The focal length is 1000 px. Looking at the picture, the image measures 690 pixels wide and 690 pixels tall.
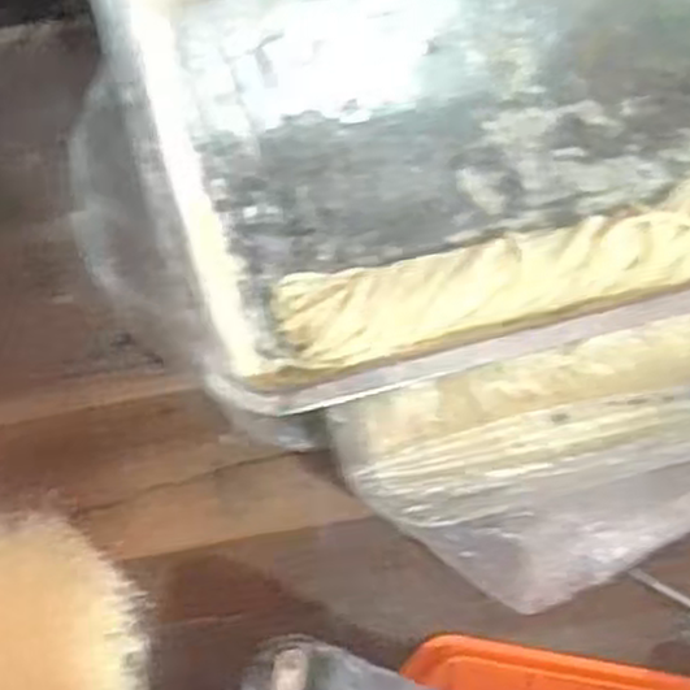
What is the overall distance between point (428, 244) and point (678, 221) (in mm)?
132

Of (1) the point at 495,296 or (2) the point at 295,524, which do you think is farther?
(2) the point at 295,524

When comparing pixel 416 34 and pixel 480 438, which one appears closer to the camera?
pixel 480 438

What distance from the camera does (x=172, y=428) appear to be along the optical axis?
0.59 metres

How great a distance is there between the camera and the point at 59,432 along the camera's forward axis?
1.928 feet

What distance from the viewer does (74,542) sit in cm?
55.8

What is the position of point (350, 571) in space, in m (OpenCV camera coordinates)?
(0.002, 0.127, 0.564)

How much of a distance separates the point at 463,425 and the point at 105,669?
231 mm

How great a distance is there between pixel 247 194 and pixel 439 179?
0.357 feet

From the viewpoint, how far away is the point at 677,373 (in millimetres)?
552

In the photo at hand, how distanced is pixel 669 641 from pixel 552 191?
0.26 m

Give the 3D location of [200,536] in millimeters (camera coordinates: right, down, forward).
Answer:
(-82, 108, 564)

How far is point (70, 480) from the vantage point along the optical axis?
57.5 centimetres

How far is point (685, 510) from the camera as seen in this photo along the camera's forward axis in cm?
50.1

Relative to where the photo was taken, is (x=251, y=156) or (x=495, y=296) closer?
(x=495, y=296)

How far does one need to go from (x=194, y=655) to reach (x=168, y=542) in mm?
64

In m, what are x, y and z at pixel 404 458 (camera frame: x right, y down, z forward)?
(0.030, 0.058, 0.518)

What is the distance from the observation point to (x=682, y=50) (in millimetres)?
630

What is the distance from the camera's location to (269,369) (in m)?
0.52

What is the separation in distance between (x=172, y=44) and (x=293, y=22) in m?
0.08

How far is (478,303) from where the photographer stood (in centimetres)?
51.6
